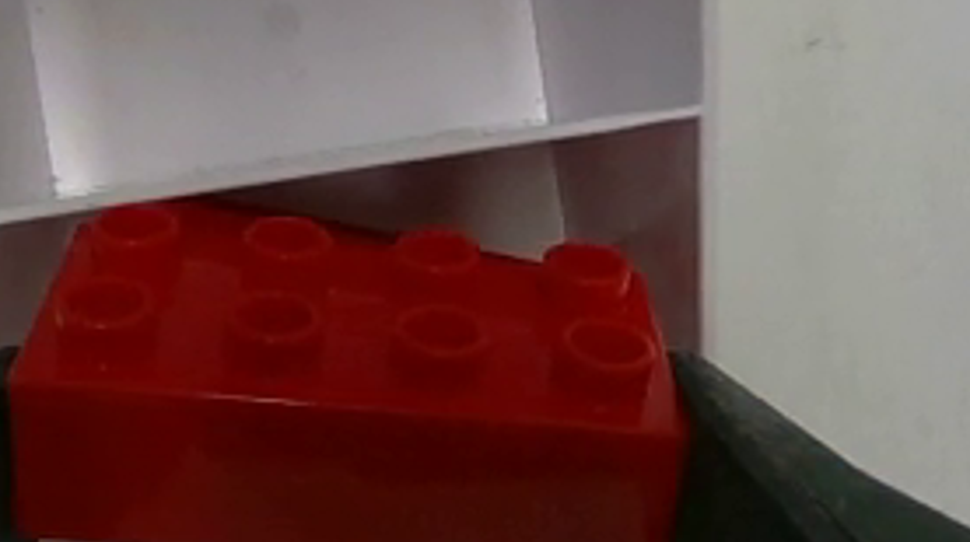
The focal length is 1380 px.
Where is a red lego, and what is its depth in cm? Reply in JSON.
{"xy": [239, 382], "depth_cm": 12.7}
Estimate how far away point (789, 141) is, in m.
0.248
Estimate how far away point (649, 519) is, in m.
0.129
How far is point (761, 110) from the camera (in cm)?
24.8
